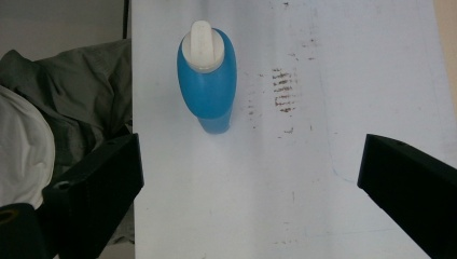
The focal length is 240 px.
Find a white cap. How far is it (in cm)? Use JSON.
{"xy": [204, 49], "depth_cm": 17.2}
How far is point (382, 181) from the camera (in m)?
0.09
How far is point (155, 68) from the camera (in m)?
0.38
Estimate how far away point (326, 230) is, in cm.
34.4
